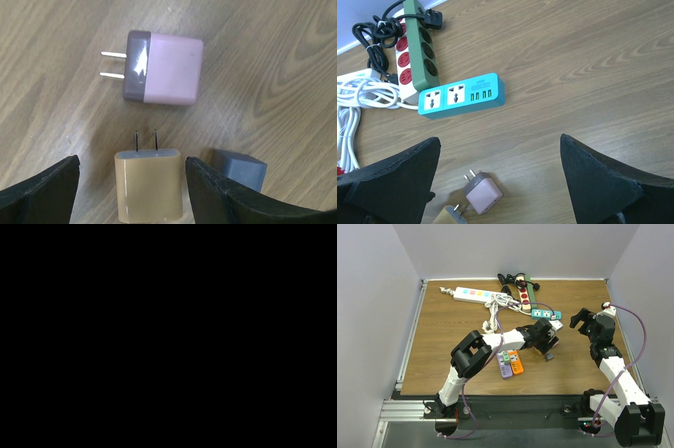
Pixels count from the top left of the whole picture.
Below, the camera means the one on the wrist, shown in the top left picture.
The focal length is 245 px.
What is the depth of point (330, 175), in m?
0.177
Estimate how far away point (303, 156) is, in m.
0.175
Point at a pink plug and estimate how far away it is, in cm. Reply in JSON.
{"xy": [165, 68], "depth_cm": 14.1}
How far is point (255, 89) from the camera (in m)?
0.169
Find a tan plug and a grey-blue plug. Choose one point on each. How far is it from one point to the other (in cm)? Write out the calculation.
Tan plug: at (148, 185), depth ≈ 15.0 cm
Grey-blue plug: at (240, 167), depth ≈ 14.8 cm
Gap in the image plane ≈ 5.7 cm
Depth gap = 15.0 - 14.8 = 0.2 cm
Distance = √(gap in the image plane² + depth gap²) = √(5.7² + 0.2²) = 5.7 cm
